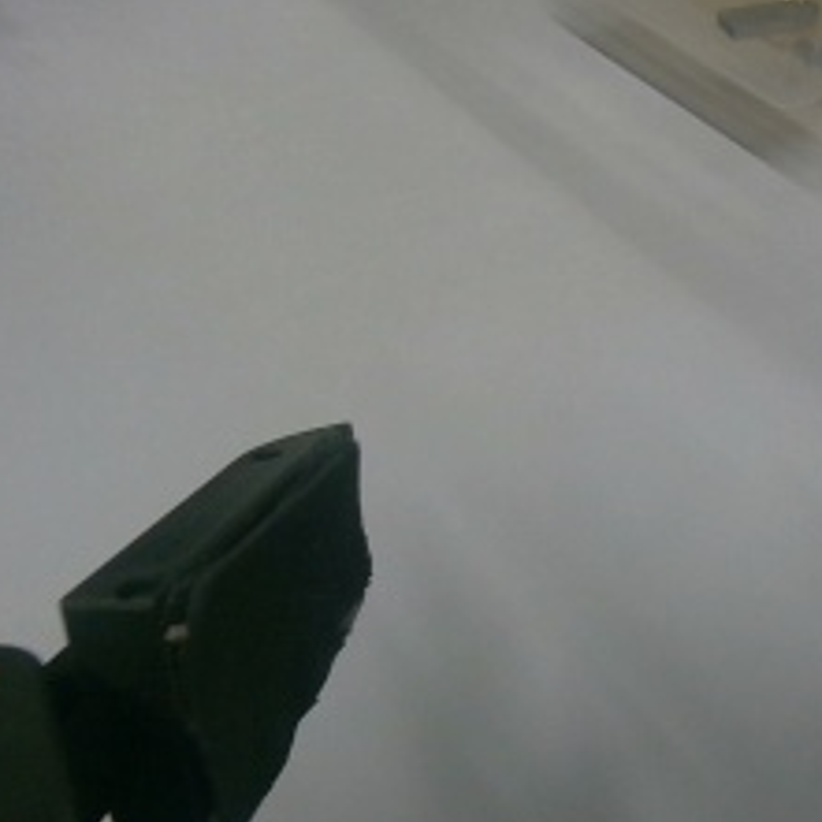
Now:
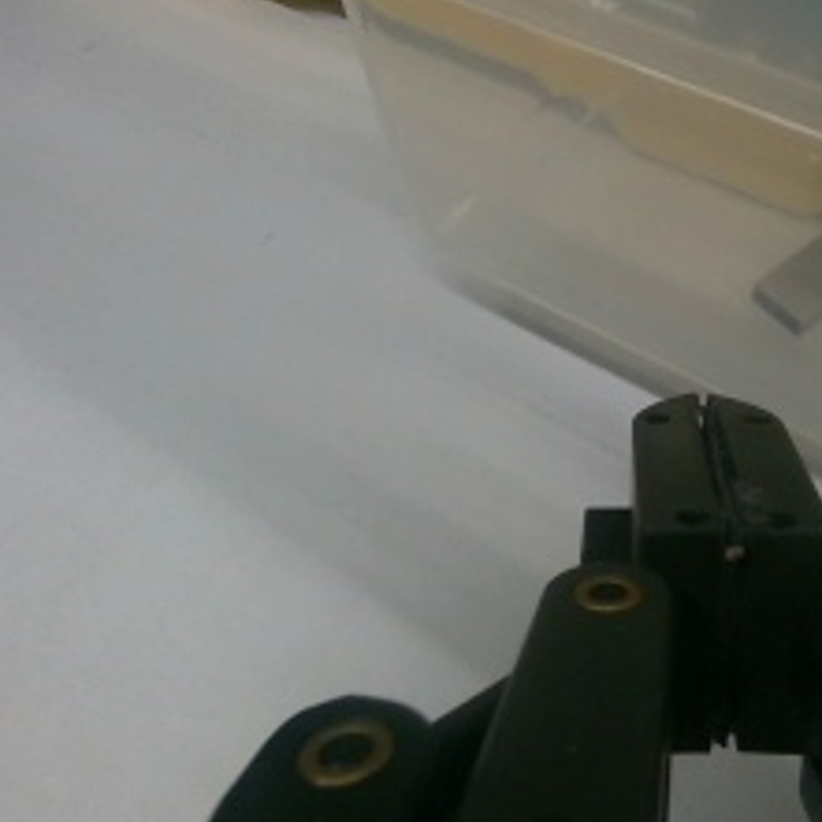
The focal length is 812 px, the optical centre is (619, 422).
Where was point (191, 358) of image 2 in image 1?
[405, 13]
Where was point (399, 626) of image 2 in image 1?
[476, 125]
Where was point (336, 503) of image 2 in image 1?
[461, 80]
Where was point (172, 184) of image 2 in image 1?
out of view
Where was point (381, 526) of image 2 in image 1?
[481, 92]
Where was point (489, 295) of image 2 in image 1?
[578, 31]
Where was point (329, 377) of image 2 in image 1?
[476, 37]
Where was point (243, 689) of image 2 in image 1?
[390, 123]
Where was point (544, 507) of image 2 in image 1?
[571, 108]
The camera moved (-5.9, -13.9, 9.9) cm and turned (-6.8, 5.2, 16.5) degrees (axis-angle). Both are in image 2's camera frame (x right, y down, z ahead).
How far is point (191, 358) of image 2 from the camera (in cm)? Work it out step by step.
Same point in image 1: (405, 13)
Lens distortion: small
Without the rotation = (405, 13) rotated by (6.8, -5.2, -16.5) degrees = (172, -33)
Disparity in y = -33 - 358 = -391 px
Pixels from centre = -33 - 422 = -455 px
Depth = (focal length * move down - pixels from centre * move ahead) / disparity = (812 * (-13.9) - (-455) * 9.9) / (-391) = (-11286.8 - (-4504.5)) / (-391) = -6782.3 / (-391) = 17.3 cm
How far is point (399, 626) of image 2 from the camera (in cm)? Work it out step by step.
Same point in image 1: (476, 125)
Lens distortion: small
Without the rotation = (476, 125) rotated by (6.8, -5.2, -16.5) degrees = (290, 71)
Disparity in y = 71 - 626 = -555 px
Pixels from centre = 71 - 422 = -351 px
Depth = (focal length * move down - pixels from centre * move ahead) / disparity = (812 * (-13.9) - (-351) * 9.9) / (-555) = (-11286.8 - (-3474.9)) / (-555) = -7811.9 / (-555) = 14.1 cm
